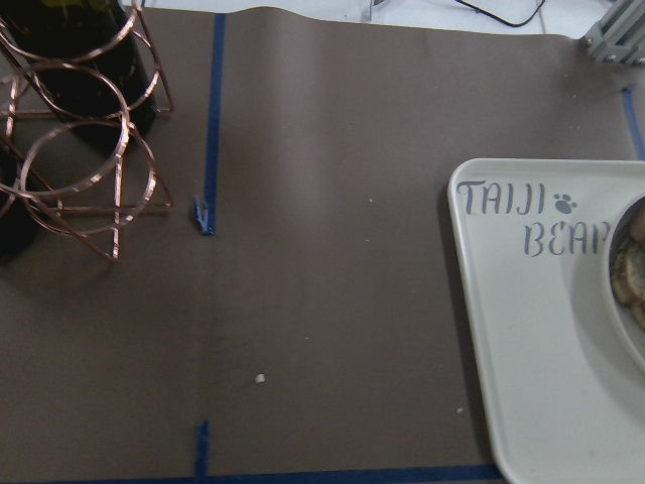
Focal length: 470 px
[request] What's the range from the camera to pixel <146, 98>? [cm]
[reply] Around 36.9 centimetres.
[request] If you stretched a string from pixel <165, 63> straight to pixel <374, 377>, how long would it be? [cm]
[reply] Around 32.2 centimetres, point to point.
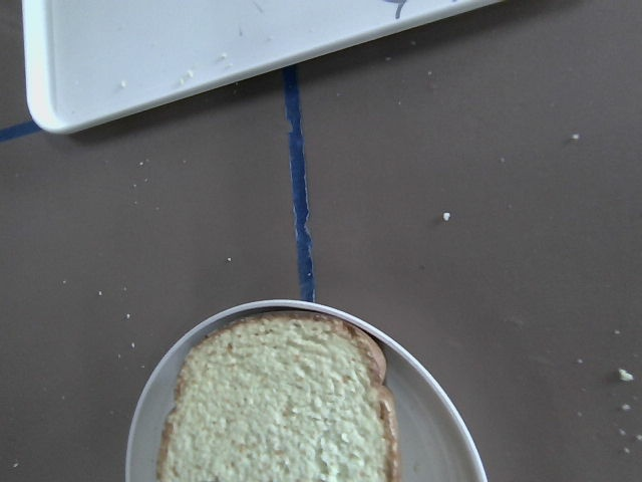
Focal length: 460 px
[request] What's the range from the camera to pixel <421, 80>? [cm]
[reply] Around 24.9 centimetres.
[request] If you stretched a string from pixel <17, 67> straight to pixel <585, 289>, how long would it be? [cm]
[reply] Around 41.8 centimetres, point to point.
